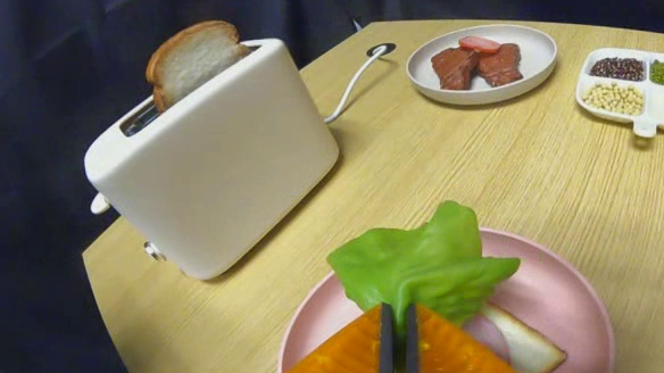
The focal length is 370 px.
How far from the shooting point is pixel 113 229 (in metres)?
0.54

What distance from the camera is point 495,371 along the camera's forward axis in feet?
0.28

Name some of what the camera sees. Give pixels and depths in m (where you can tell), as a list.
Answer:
- white divided dish (648, 89): 0.267 m
- leafy greens (422, 264): 0.155 m
- pink plate (573, 308): 0.172 m
- cord (355, 81)
- white toaster (217, 164): 0.303 m

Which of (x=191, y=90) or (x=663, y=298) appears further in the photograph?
(x=191, y=90)

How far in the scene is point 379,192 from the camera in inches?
14.17

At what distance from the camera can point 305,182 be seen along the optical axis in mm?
376

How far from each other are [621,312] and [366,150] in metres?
0.32

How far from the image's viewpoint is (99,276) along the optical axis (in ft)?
1.49

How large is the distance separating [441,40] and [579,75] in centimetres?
22.5

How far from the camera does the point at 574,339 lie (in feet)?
0.53

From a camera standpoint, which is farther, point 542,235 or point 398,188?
point 398,188

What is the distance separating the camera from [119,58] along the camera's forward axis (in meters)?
0.77

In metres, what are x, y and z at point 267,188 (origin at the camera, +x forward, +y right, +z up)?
(0.347, -0.061, -0.002)

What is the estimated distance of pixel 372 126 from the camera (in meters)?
0.45

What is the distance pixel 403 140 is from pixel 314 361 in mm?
336

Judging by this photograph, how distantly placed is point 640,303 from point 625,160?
0.15 meters

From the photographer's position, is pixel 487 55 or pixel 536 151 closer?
pixel 536 151

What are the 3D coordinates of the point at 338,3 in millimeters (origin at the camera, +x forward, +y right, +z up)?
(1003, -3, 627)
